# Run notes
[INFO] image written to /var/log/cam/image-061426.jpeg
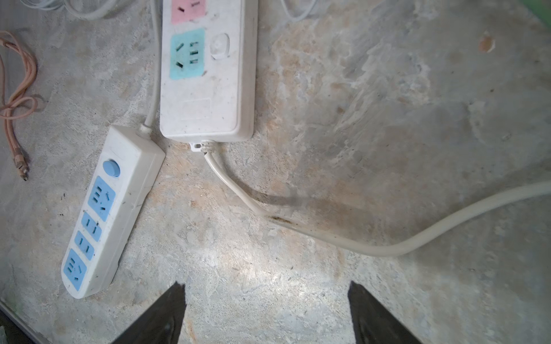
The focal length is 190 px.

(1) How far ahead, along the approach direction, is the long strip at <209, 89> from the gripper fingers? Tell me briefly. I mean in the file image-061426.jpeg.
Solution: 10.4 cm or so.
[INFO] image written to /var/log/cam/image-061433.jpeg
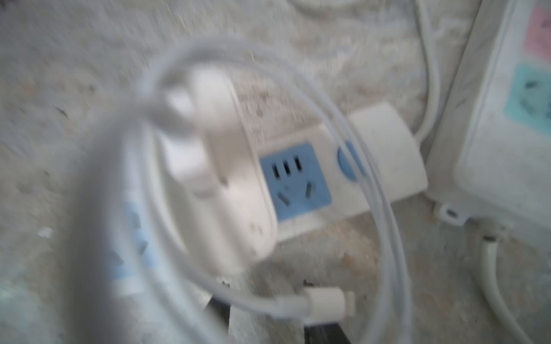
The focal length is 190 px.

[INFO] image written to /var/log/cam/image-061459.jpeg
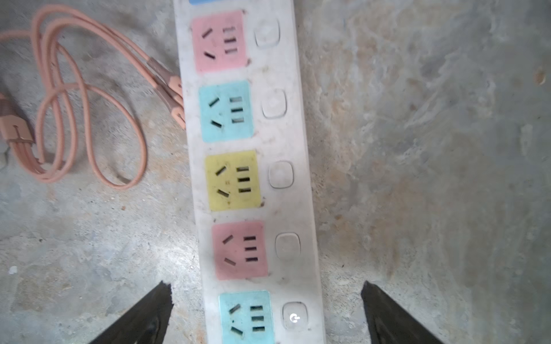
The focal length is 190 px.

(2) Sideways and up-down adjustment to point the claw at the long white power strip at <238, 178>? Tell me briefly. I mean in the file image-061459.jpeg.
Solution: Approximately 1.6 cm left and 3.5 cm up.
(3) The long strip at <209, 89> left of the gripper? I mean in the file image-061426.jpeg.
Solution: yes
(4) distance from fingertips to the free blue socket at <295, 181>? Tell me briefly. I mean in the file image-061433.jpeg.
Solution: Approximately 5.6 cm.
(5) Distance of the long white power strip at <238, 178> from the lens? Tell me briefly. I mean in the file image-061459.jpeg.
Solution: Looks like 12.5 cm.
